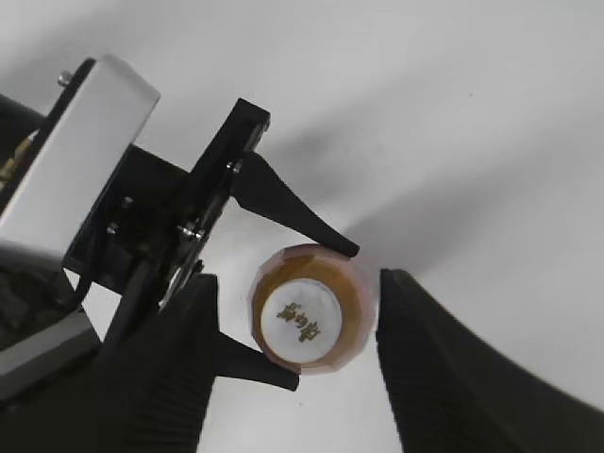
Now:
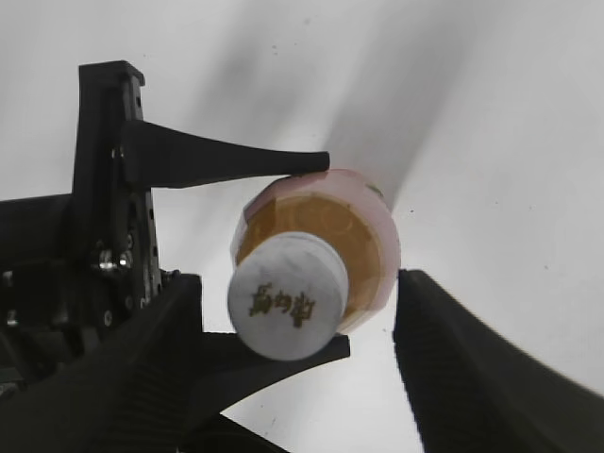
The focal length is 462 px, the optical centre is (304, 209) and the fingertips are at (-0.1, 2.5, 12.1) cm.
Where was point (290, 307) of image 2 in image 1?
[303, 326]
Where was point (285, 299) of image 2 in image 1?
[303, 320]
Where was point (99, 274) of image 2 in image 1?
[177, 234]
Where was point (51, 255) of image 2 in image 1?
[160, 204]
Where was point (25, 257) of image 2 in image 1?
[141, 194]
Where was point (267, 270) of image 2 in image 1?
[304, 296]
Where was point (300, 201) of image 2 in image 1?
[328, 267]
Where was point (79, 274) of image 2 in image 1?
[169, 227]
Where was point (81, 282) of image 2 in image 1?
[165, 233]
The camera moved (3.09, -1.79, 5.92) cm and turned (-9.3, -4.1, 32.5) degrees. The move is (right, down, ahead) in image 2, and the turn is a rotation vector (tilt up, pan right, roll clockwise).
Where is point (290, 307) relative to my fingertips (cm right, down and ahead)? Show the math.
Match in image 1: (303, 326)
Lens distortion: small
With the camera's turn undone = (303, 326) rotated by (9.3, 4.1, -32.5) degrees = (376, 227)
Disparity in x = 376 − 290 = 86 px
Pixels from centre = 376 − 304 = 72 px
Depth = (focal length × move right − pixels from centre × move ahead) ÷ disparity = (462 × 3.09 − 72 × 5.92) ÷ 86 = (1427.58 − 426.24) ÷ 86 = 1001.34 ÷ 86 = 11.6 cm
Right of the camera = (x − centre x) × depth ÷ focal length = (290 − 304) × 11.6 ÷ 462 = -0.4 cm
Down from the camera = (y − centre y) × depth ÷ focal length = (307 − 209) × 11.6 ÷ 462 = 2.5 cm
Offset = (right, down, depth) − fingertips = (-0.4, 2.5, 11.6) − (-0.1, 2.5, 12.1) = (-0.3, 0.0, -0.5) cm
Would closing now pinch that exact spot? yes
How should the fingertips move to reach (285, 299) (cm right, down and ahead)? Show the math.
Match in image 1: (303, 320)
Lens distortion: small
With the camera's turn undone = (303, 320) rotated by (9.3, 4.1, -32.5) degrees = (372, 222)
Disparity in x = 372 − 285 = 87 px
Pixels from centre = 372 − 304 = 68 px
Depth = (focal length × move right − pixels from centre × move ahead) ÷ disparity = (462 × 3.09 − 68 × 5.92) ÷ 87 = (1427.58 − 402.56) ÷ 87 = 1025.02 ÷ 87 = 11.8 cm
Right of the camera = (x − centre x) × depth ÷ focal length = (285 − 304) × 11.8 ÷ 462 = -0.5 cm
Down from the camera = (y − centre y) × depth ÷ focal length = (299 − 209) × 11.8 ÷ 462 = 2.3 cm
Offset = (right, down, depth) − fingertips = (-0.5, 2.3, 11.8) − (-0.1, 2.5, 12.1) = (-0.4, -0.2, -0.3) cm
Would closing now pinch that exact spot? yes
